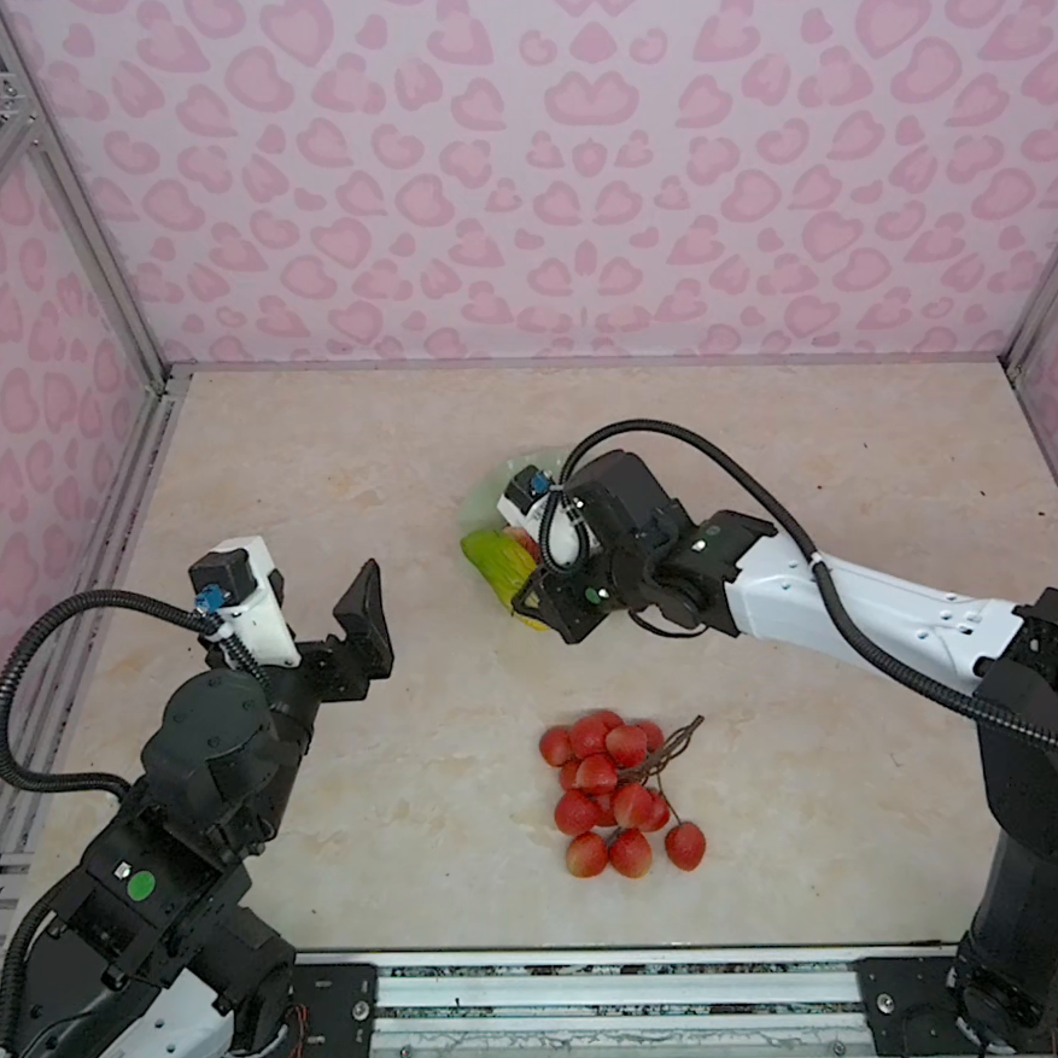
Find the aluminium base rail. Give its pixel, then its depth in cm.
(748, 1015), 76.0 cm
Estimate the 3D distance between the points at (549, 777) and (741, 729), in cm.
20.0
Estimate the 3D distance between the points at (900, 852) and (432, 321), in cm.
81.8
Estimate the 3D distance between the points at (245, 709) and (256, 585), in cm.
10.3
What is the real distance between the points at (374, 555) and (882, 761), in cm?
58.2
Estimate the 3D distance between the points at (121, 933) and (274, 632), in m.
0.186
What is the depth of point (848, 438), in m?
1.158
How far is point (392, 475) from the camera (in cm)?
112.1
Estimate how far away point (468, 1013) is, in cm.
75.7
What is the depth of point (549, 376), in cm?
122.6
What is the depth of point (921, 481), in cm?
111.4
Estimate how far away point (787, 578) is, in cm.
59.4
